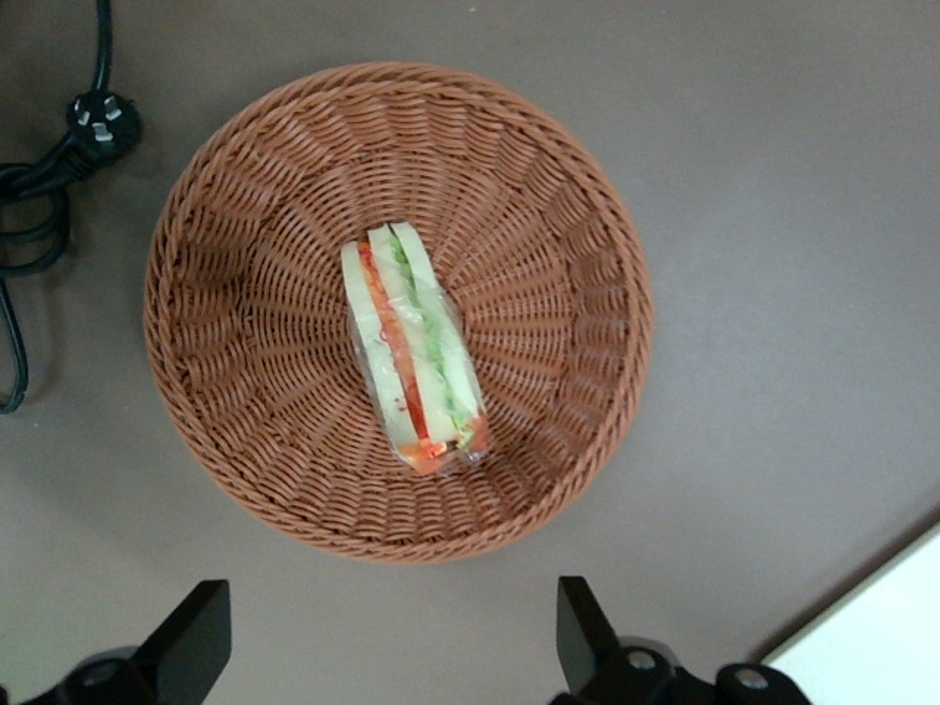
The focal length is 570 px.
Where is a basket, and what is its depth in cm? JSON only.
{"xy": [350, 150], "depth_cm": 34.2}
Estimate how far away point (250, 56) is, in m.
0.345
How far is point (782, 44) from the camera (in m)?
0.347
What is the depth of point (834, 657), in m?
0.439
